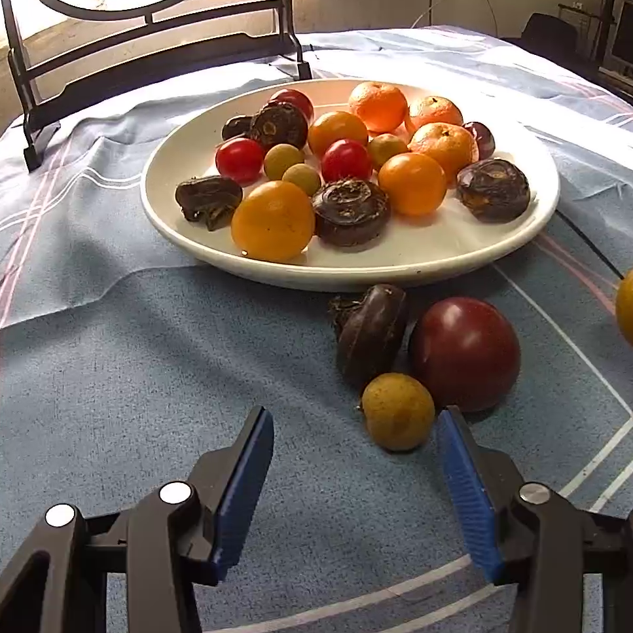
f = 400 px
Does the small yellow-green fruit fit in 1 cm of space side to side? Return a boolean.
False
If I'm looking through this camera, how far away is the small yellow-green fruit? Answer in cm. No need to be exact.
13 cm.
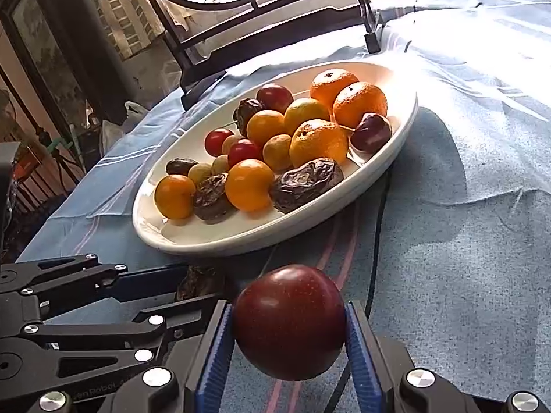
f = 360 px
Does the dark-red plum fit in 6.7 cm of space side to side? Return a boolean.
True
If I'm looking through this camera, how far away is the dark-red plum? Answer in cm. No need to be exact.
11 cm.
